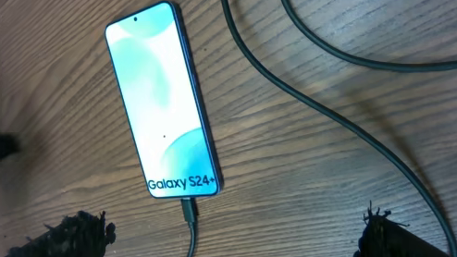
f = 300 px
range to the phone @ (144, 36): 24cm.
